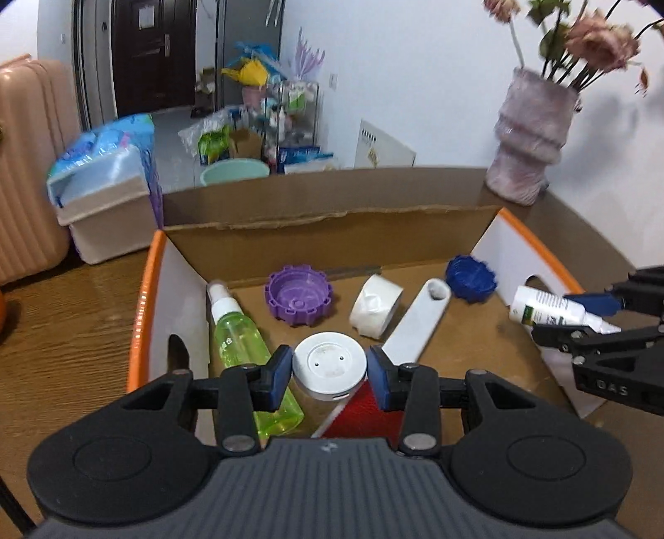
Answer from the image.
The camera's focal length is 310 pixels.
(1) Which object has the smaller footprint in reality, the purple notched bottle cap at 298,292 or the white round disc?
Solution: The white round disc
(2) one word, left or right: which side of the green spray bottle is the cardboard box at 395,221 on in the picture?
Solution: Right
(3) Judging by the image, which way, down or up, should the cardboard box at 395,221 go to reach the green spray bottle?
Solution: Down
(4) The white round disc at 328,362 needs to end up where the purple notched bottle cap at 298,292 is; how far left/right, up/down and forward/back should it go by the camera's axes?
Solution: 2.4 centimetres left, 2.4 centimetres up, 11.1 centimetres forward
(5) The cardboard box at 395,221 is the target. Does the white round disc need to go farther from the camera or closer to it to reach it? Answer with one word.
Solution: Farther
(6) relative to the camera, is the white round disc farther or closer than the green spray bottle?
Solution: Closer
